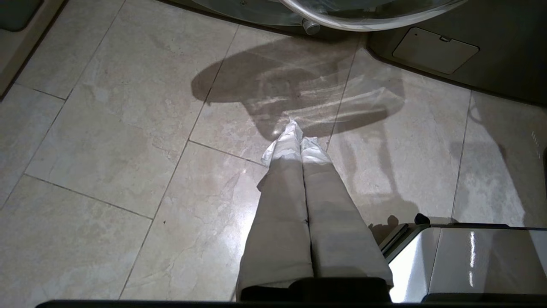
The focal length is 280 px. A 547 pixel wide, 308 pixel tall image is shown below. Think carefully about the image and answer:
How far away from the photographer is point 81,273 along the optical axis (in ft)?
2.039

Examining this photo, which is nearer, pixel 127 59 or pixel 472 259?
pixel 472 259

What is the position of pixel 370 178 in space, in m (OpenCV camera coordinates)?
(0.250, 0.059, 0.696)

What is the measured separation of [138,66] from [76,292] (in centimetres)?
56.8

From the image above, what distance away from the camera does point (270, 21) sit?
76.5 centimetres

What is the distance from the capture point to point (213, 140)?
70.9cm

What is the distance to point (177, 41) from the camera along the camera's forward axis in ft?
2.563

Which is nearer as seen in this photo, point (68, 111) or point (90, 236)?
point (90, 236)

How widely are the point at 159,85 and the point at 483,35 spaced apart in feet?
2.559

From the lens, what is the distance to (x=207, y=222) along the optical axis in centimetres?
65.5

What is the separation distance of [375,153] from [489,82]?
35.7 cm

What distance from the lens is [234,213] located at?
66.2cm

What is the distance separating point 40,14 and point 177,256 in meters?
0.717

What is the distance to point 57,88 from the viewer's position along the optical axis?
0.730m

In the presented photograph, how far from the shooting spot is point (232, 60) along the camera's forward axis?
0.772 m

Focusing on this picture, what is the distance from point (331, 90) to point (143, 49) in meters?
0.527

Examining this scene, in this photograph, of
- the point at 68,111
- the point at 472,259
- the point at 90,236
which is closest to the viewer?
the point at 472,259

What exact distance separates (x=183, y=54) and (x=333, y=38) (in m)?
0.425

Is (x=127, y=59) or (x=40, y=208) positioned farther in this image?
(x=127, y=59)

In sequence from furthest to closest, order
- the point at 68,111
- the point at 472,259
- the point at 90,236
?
the point at 68,111 > the point at 90,236 > the point at 472,259

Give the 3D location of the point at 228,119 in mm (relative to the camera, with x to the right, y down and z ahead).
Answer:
(-110, -93, 725)

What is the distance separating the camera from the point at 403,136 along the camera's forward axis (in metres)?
0.729

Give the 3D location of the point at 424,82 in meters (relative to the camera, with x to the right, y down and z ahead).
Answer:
(0.430, -0.201, 0.775)
